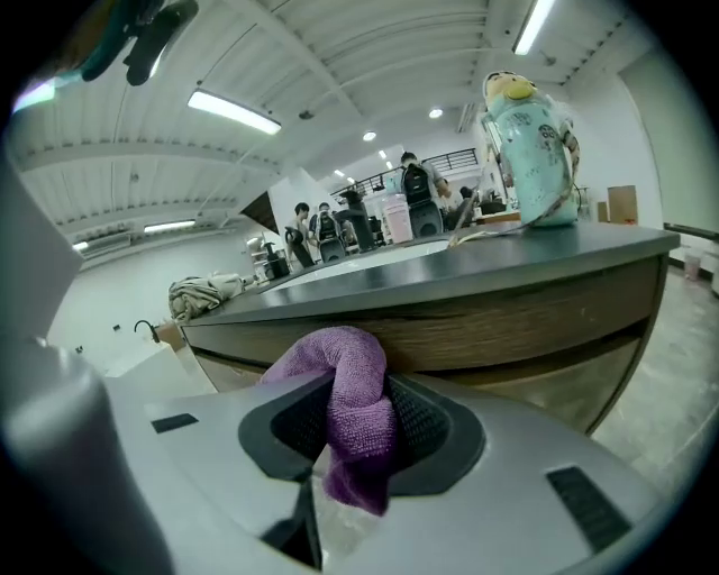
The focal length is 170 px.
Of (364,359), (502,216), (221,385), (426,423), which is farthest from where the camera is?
(502,216)

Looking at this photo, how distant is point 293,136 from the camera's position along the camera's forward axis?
7.012 ft

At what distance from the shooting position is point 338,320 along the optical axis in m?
0.113

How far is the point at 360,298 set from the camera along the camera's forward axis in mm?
97

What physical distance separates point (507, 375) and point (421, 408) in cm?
7.9

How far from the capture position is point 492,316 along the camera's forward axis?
0.257ft

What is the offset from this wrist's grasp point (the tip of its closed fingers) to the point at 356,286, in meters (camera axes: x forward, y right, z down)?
(0.003, 0.005, -0.053)

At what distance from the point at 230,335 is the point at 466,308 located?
25.0cm

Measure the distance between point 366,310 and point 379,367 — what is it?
36 mm

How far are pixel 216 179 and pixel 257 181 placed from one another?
0.878 m

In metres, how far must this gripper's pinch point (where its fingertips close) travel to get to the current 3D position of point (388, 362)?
0.027

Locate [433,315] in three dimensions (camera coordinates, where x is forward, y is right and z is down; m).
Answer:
(0.089, 0.040, 0.016)

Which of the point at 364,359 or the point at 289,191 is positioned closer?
the point at 364,359

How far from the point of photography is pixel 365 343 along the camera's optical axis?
3.96 inches

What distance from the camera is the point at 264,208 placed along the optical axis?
150.80 inches

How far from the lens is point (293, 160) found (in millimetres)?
2719

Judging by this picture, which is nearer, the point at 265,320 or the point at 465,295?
the point at 465,295

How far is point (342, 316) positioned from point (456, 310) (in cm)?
6.9

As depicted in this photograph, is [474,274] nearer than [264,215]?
Yes

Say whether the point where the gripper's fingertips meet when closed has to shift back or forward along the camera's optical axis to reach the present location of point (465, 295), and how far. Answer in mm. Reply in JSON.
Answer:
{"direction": "back", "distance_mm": 28}

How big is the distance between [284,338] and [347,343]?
0.074m

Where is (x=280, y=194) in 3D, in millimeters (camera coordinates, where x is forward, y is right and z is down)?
(3194, -1719, -1969)

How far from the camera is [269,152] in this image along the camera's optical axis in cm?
230.8

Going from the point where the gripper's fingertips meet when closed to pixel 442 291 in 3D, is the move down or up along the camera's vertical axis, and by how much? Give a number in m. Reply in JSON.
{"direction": "up", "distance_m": 0.051}

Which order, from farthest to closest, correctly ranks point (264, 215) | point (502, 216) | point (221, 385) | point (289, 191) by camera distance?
point (264, 215) → point (289, 191) → point (502, 216) → point (221, 385)

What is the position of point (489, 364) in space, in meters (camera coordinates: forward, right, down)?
(0.087, 0.082, 0.050)

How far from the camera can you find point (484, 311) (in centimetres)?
7.9
